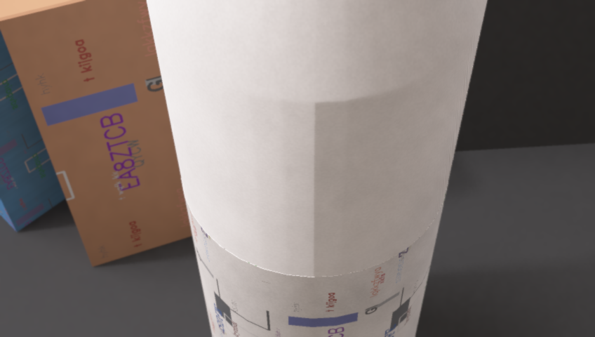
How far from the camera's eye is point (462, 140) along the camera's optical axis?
0.473 meters

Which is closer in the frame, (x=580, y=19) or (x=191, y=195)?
(x=191, y=195)

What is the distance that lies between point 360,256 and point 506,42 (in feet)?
0.678

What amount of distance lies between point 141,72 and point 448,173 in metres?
0.147

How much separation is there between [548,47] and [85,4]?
230 mm

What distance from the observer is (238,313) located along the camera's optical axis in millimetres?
289

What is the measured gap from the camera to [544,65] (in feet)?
1.410

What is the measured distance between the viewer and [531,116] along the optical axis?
1.513ft

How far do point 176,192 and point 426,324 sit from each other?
0.138m

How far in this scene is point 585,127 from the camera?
471mm

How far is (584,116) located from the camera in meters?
0.464

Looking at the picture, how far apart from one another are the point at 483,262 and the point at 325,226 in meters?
0.224

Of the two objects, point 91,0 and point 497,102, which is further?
point 497,102

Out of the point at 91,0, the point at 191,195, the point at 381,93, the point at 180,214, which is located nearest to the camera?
the point at 381,93

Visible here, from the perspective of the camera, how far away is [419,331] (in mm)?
412

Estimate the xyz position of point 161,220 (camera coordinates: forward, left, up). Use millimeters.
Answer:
(427, 69, -26)

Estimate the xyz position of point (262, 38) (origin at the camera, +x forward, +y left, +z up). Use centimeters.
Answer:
(18.8, 0.8, 2.9)

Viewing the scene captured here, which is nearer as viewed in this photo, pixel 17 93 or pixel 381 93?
pixel 381 93

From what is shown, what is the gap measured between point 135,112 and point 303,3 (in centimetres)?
19.3

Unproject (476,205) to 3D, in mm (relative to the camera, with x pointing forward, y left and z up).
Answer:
(458, -97, -20)

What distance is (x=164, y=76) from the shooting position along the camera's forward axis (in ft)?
0.729

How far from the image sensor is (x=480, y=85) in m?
0.438

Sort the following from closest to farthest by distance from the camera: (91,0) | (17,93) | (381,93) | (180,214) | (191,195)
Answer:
(381,93), (191,195), (91,0), (17,93), (180,214)
